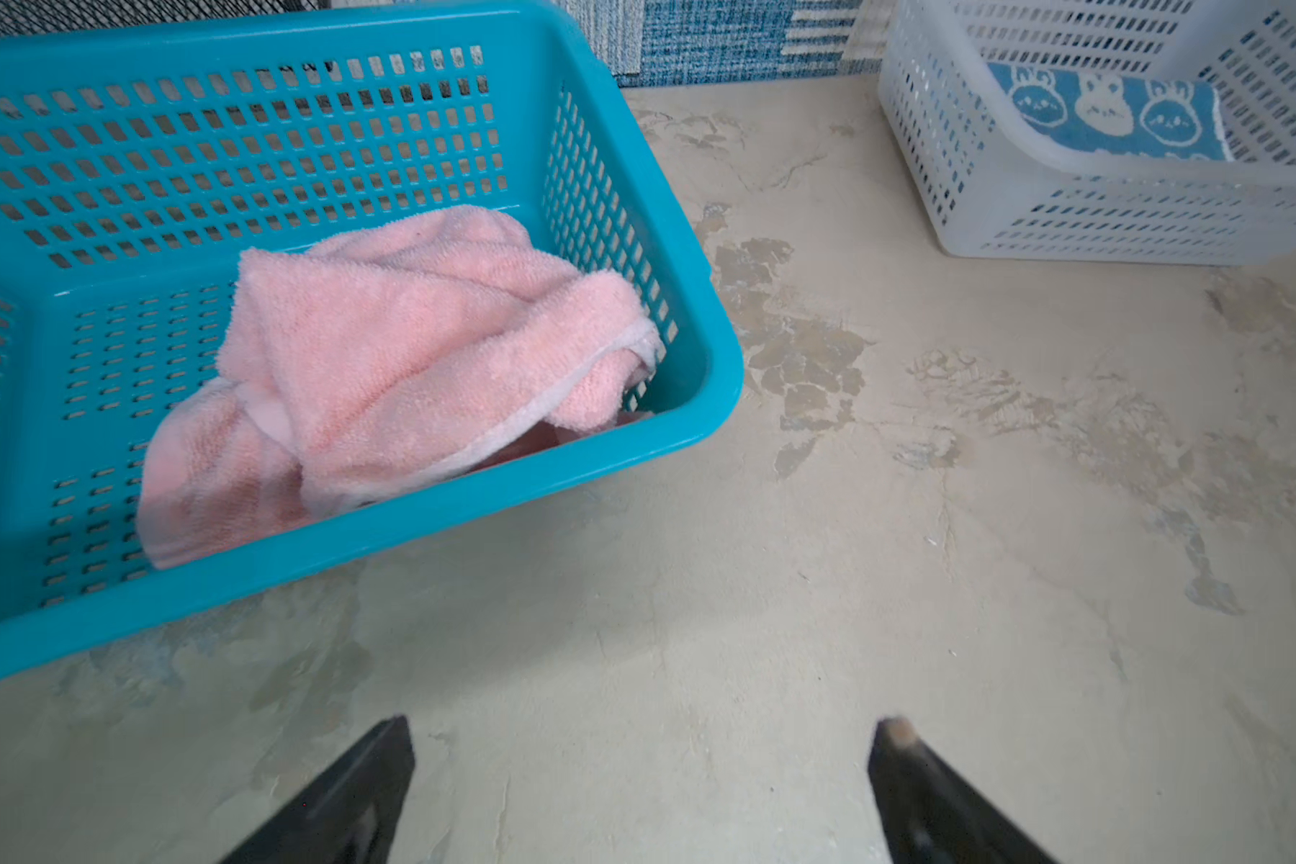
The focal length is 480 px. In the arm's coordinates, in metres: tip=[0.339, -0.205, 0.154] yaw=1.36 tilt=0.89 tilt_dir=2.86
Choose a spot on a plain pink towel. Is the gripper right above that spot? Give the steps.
Plain pink towel: at (412, 340)
Where the gripper would land: (608, 669)
Gap right in the picture ≈ -0.088 m
Gap up in the picture ≈ 0.119 m
Picture right, in the arm's axes = (cos(yaw), sin(yaw)) = (cos(1.36), sin(1.36)) = (0.209, 0.978)
Picture up, in the arm's axes = (-sin(yaw), cos(yaw)) = (-0.978, 0.209)
Move = gap right × picture right + gap up × picture up = -0.088 × (0.209, 0.978) + 0.119 × (-0.978, 0.209) = (-0.135, -0.061) m
Target = tip + move = (0.339, -0.205) + (-0.135, -0.061) = (0.204, -0.266) m
Distance to move = √((-0.135)² + (-0.061)²) = 0.148 m
Lined up (within 0.02 m)? 0.148 ≥ 0.02, so no
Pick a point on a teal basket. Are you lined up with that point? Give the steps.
Teal basket: at (172, 145)
Where the gripper would land: (608, 669)
Gap right in the picture ≈ -0.231 m
Gap up in the picture ≈ 0.230 m
Picture right, in the arm's axes = (cos(yaw), sin(yaw)) = (cos(1.36), sin(1.36)) = (0.209, 0.978)
Picture up, in the arm's axes = (-sin(yaw), cos(yaw)) = (-0.978, 0.209)
Move = gap right × picture right + gap up × picture up = -0.231 × (0.209, 0.978) + 0.230 × (-0.978, 0.209) = (-0.273, -0.178) m
Target = tip + move = (0.339, -0.205) + (-0.273, -0.178) = (0.066, -0.383) m
Distance to move = √((-0.273)² + (-0.178)²) = 0.326 m
Lined up (within 0.02 m)? 0.326 ≥ 0.02, so no
